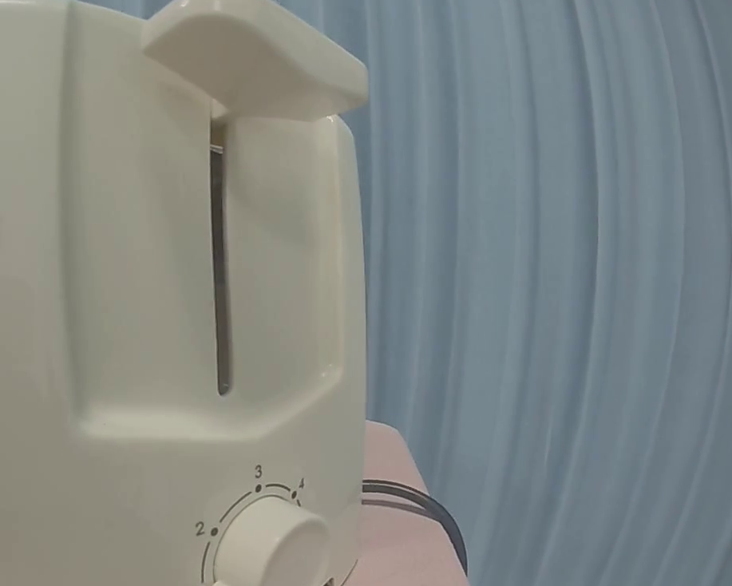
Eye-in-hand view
Prompt: Estimate the camera's range to the point at (46, 393).
Response: About 5.3 cm

Prompt: camera to the point at (389, 199) distance pls
Response: About 89.3 cm

Prompt: In three-dimensional space, how far apart are the point at (404, 546) and the point at (46, 393)?
Response: About 15.7 cm

Prompt: Range to the point at (429, 451)?
Response: About 87.7 cm

Prompt: I want to know how far the point at (389, 199) is from the point at (446, 193).
Response: About 11.6 cm

